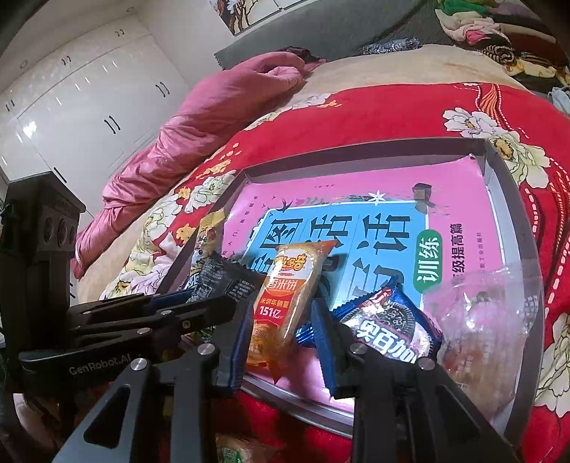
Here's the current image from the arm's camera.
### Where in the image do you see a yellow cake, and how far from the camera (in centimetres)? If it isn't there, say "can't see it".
can't see it

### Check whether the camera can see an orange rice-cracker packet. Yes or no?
yes

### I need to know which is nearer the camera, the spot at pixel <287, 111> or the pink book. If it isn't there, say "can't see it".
can't see it

